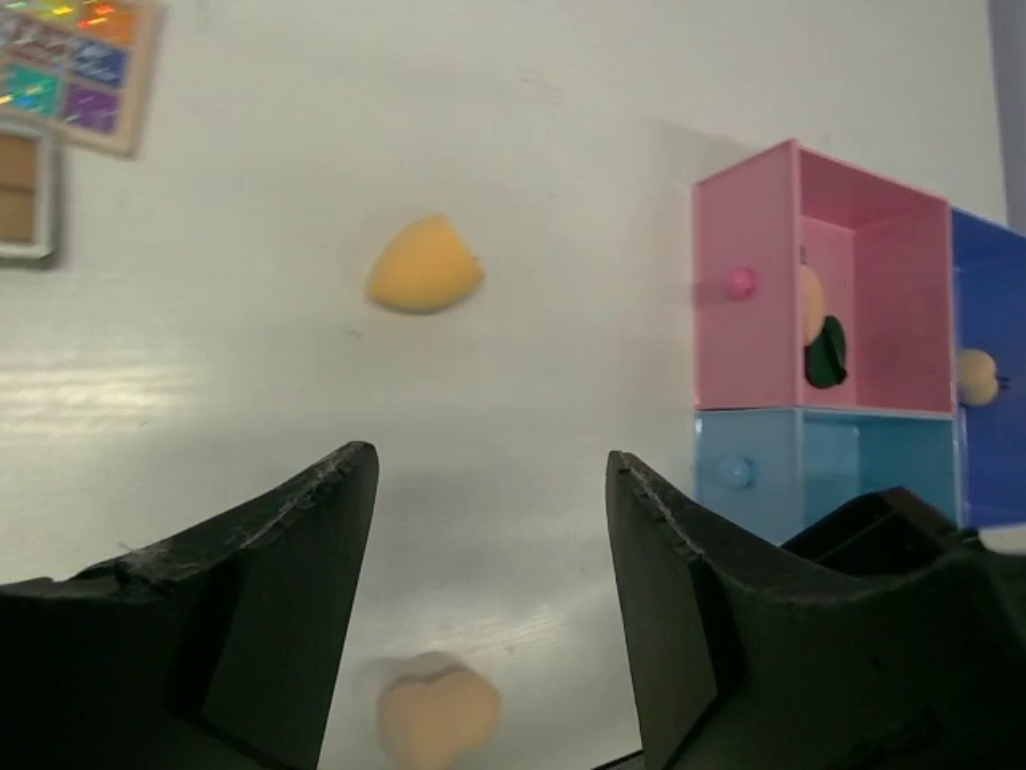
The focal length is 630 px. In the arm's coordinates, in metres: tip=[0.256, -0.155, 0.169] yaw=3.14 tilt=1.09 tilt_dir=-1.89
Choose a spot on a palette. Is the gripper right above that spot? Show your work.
Palette: pixel (76, 56)
Going straight down, the gripper lands at: (322, 463)
Offset right in the picture ≈ -0.104 m
Offset up in the picture ≈ 0.157 m
Picture right, in the arm's axes = (cos(yaw), sin(yaw)) = (cos(3.14), sin(3.14)) = (-1.000, 0.002)
Picture up, in the arm's axes = (-sin(yaw), cos(yaw)) = (-0.002, -1.000)
Move = offset right × picture right + offset up × picture up = -0.104 × (-1.000, 0.002) + 0.157 × (-0.002, -1.000) = (0.104, -0.157) m
Target = tip + move = (0.256, -0.155) + (0.104, -0.157) = (0.360, -0.312) m
Length of the move = √(0.104² + (-0.157)²) = 0.188 m
Lined up (within 0.02 m)? 0.188 ≥ 0.02, so no
